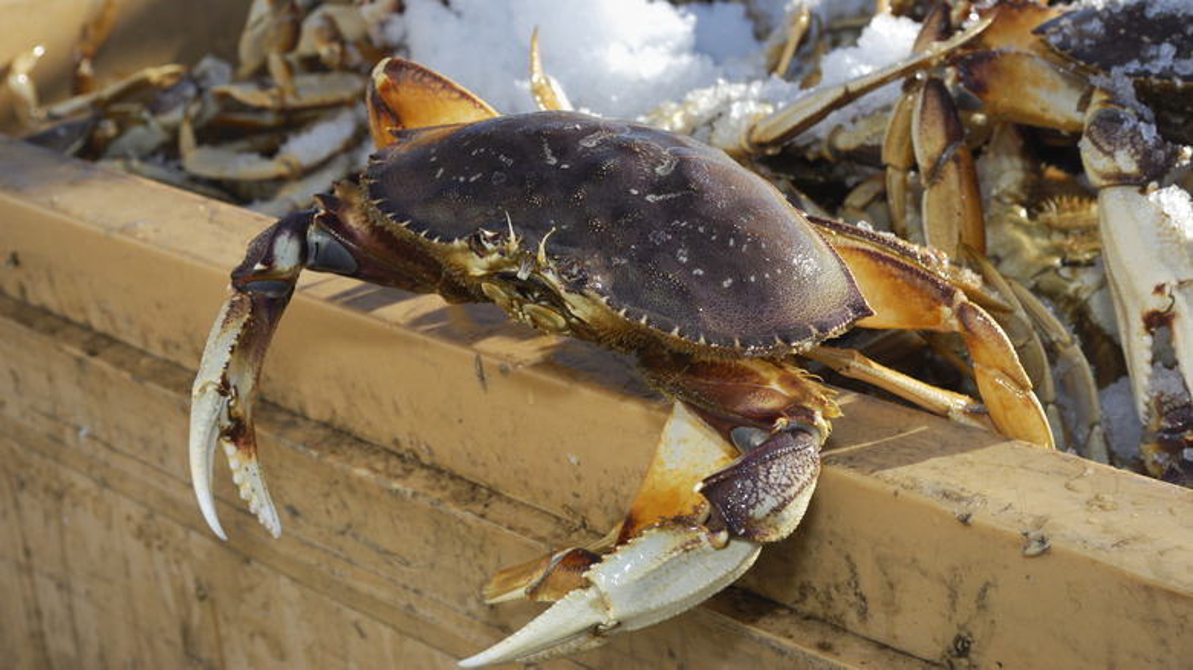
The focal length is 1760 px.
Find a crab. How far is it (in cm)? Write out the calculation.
Location: (618, 291)
Edges: (251, 242), (1046, 432)
Span in pixels = √((1046 - 251)² + (432 - 242)²) = 817 px
Actual span ≈ 26.0 cm
Distance = focal length · actual span / span in pixels = 1760 · 26.0 / 817 = 56.0 cm
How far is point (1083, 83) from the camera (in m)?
0.687
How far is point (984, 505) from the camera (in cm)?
52.3
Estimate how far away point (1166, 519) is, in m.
0.513
